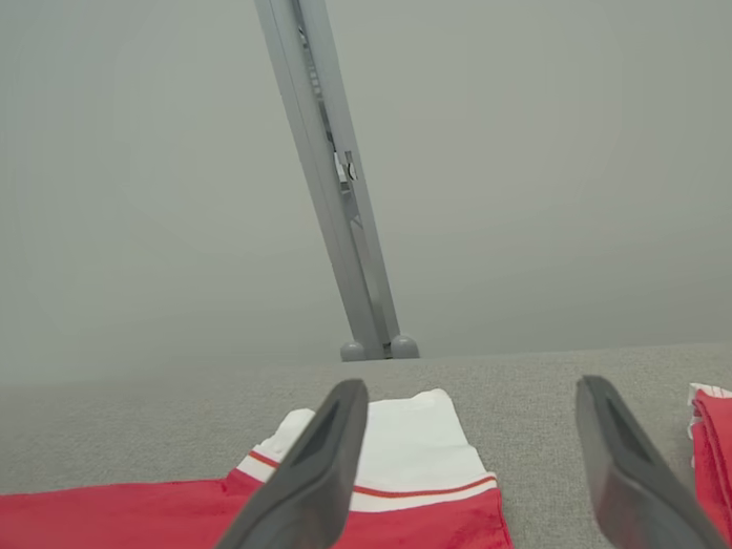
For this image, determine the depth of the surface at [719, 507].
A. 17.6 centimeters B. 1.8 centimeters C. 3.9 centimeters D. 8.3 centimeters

A. 17.6 centimeters

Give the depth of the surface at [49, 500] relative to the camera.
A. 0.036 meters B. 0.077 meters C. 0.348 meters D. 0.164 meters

C. 0.348 meters

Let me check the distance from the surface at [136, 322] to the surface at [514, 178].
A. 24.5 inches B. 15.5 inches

A. 24.5 inches

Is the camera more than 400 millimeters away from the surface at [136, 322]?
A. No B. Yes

B. Yes

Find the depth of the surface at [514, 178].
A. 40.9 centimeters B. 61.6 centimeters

B. 61.6 centimeters

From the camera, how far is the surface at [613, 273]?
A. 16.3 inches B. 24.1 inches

B. 24.1 inches

